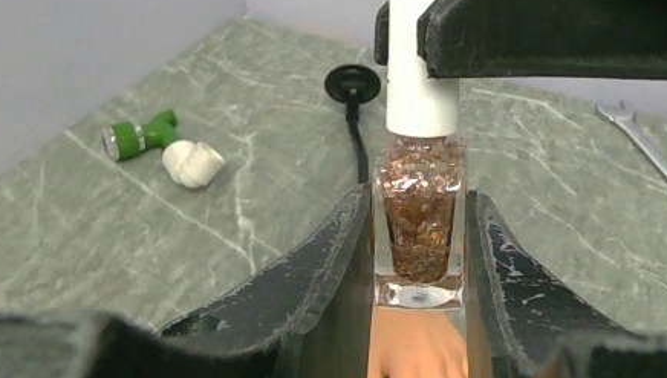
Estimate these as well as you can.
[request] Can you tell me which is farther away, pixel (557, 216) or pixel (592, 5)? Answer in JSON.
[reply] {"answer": "pixel (557, 216)"}
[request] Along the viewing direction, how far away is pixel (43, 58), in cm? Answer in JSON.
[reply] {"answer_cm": 75.7}
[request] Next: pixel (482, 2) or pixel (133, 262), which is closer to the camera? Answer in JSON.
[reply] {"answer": "pixel (482, 2)"}
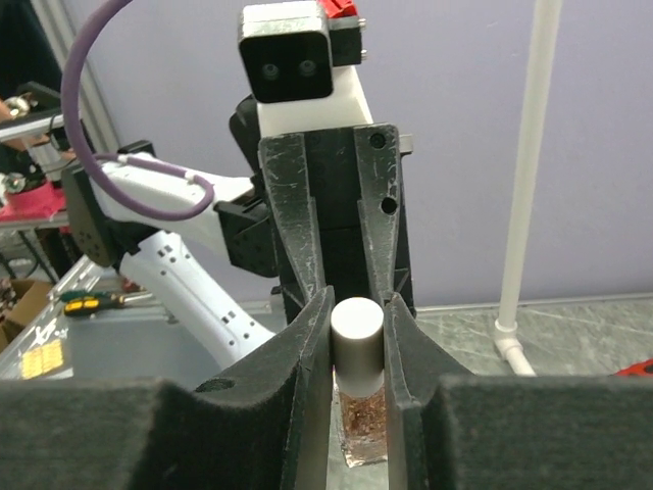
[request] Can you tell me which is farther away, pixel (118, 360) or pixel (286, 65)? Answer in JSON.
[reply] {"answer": "pixel (118, 360)"}
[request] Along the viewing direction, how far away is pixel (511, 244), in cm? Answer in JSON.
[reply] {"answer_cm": 57.1}
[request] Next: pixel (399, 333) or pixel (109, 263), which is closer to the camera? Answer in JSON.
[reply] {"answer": "pixel (399, 333)"}
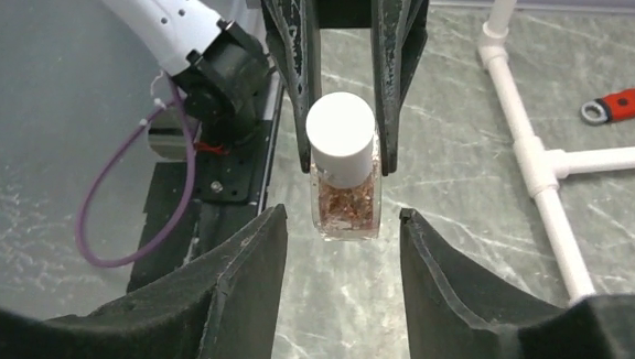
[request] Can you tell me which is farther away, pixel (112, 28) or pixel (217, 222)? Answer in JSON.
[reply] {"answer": "pixel (112, 28)"}
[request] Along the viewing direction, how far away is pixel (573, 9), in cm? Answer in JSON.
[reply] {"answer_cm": 67.5}
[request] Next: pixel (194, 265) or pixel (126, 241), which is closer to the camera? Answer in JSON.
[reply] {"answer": "pixel (194, 265)"}
